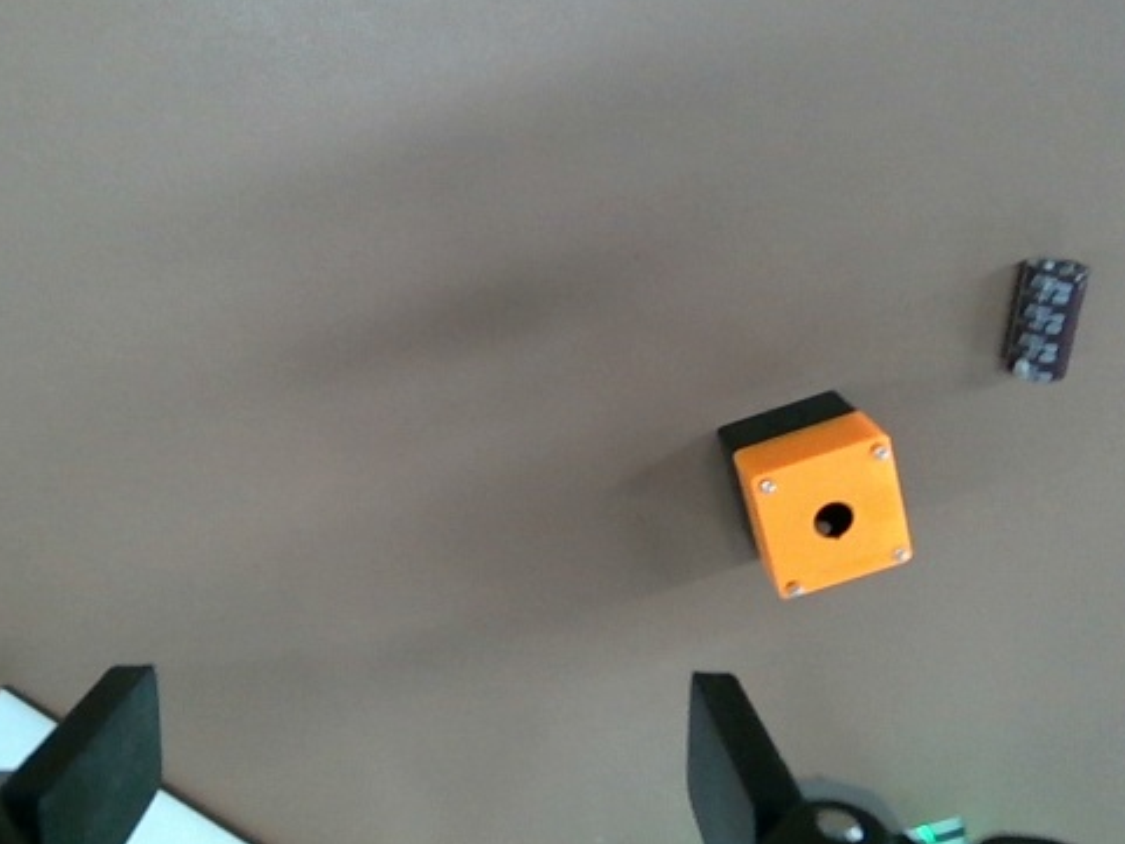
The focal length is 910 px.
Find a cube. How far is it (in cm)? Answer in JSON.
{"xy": [819, 501], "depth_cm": 46.3}
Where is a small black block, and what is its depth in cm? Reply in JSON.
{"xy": [1044, 319], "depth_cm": 47.6}
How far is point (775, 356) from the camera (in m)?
0.501
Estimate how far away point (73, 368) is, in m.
0.483
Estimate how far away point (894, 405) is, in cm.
51.5
